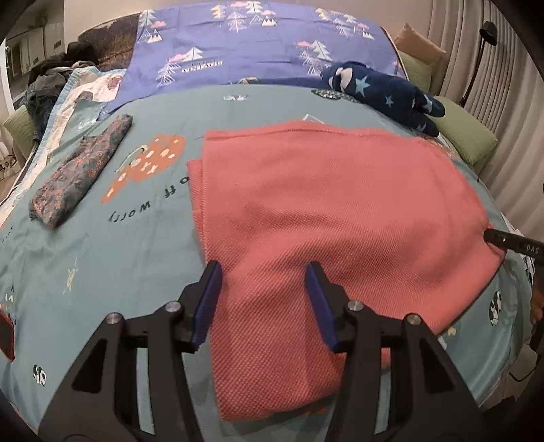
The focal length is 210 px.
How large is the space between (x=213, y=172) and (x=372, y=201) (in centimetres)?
14.4

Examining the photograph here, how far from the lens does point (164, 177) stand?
20.4 cm

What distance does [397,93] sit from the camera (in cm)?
31.0

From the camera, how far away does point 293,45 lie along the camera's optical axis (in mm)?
708

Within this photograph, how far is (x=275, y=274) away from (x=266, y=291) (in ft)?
0.04

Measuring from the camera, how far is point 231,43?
27.81 inches

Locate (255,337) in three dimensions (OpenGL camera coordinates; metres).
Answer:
(-0.004, -0.063, -0.093)

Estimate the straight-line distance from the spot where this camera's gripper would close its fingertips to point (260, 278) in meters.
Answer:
0.02

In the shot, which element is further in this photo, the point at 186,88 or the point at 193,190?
the point at 186,88

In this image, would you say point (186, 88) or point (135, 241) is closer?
point (135, 241)

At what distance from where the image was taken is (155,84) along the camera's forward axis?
616mm

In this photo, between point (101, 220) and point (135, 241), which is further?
point (101, 220)

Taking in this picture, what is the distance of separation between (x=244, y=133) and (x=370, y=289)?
20.9 centimetres

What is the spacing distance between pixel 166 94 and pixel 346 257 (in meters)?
0.57

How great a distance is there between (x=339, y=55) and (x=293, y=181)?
1005 mm

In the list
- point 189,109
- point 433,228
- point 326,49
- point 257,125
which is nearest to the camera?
point 433,228

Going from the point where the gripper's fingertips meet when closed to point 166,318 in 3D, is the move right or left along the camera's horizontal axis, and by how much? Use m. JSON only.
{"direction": "left", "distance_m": 0.036}

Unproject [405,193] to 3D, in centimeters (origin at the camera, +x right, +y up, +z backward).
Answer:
(14.6, 2.0, -17.7)

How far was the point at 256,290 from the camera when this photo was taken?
0.11 metres

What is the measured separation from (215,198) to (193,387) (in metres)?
0.14

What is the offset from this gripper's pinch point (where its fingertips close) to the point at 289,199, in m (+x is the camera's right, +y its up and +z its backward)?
(0.021, 0.046, -0.029)

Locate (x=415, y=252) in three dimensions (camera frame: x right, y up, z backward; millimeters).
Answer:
(120, -30, -130)

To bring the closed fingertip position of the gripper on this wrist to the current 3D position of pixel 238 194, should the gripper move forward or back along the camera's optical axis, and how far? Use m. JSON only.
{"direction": "forward", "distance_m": 0.033}

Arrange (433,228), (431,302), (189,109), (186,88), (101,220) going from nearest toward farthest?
(431,302) → (433,228) → (101,220) → (189,109) → (186,88)

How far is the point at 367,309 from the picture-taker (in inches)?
2.81

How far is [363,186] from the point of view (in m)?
0.18

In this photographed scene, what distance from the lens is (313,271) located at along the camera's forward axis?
0.10m
